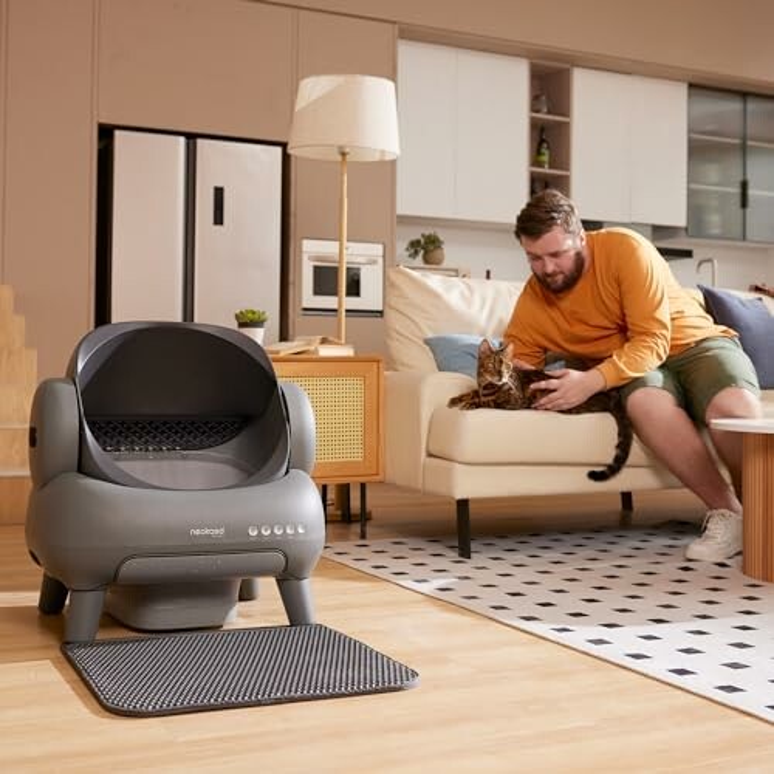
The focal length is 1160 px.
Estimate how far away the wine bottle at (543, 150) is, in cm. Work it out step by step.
Opposite edges: (544, 128), (538, 168)
Real size ≈ 22.8 cm
Size in pixels = √((544 − 538)² + (168 − 128)²) = 40 px
Depth = focal length × real size ÷ size in pixels = 1160 × 22.8 ÷ 40 = 661.2 cm
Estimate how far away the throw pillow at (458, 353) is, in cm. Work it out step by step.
Opposite edges: (423, 340), (485, 340)
Real size ≈ 19.6 cm
Size in pixels = 485 − 423 = 62 px
Depth = focal length × real size ÷ size in pixels = 1160 × 19.6 ÷ 62 = 366.7 cm
